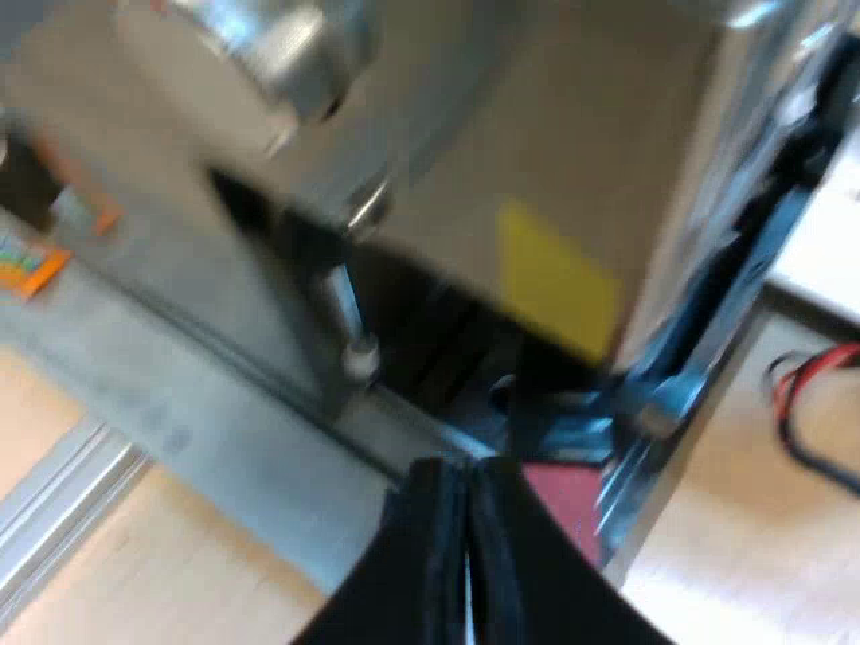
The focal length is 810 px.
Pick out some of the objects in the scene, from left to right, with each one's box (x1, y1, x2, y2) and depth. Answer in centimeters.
1. orange packet: [0, 232, 71, 300], 38.3 cm
2. metal machine: [3, 0, 857, 515], 14.6 cm
3. yellow sticky note: [497, 200, 621, 363], 16.1 cm
4. red and black cable: [766, 344, 860, 496], 40.5 cm

